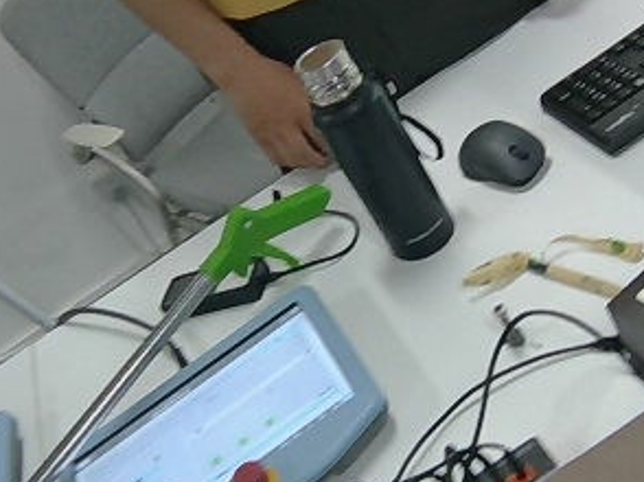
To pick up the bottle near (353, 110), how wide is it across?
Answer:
approx. 2.6 inches
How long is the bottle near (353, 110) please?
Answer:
approx. 8.9 inches
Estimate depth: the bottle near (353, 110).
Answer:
approx. 35.3 inches
